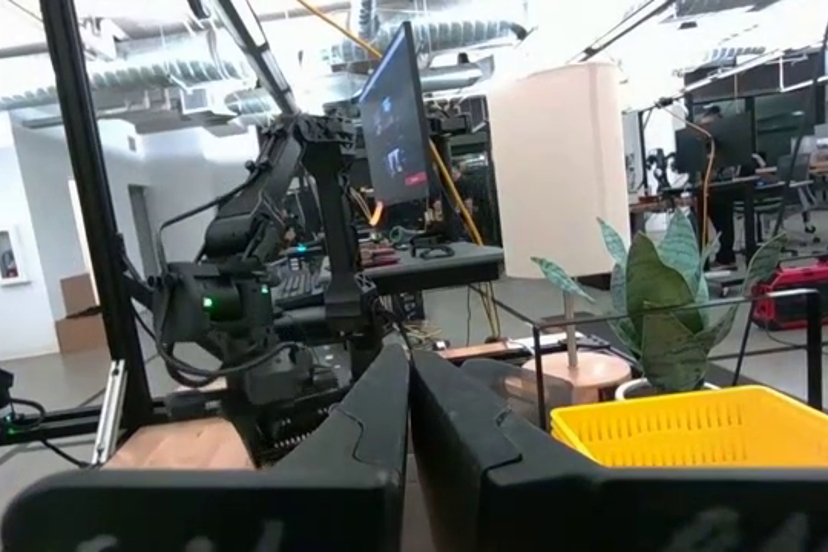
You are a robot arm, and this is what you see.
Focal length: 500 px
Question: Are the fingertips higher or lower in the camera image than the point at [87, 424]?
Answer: higher

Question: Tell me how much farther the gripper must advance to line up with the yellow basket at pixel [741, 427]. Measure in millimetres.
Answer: 201

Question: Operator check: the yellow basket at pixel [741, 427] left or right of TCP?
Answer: right

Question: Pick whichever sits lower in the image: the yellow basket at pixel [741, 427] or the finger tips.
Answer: the yellow basket at pixel [741, 427]

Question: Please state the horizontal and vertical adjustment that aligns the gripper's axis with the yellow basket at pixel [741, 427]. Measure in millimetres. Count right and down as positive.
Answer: [263, 170]

